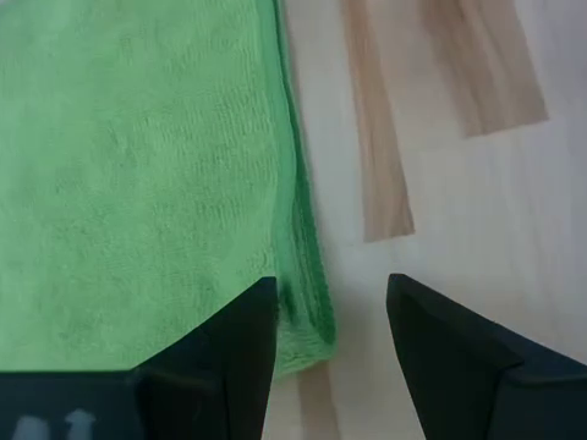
range the surface at (555, 191) to the surface at (9, 25): 24.4 cm
the surface at (38, 325) depth value: 15.2 cm
the surface at (542, 21) camera distance: 11.6 cm
depth at the surface at (555, 191): 10.6 cm
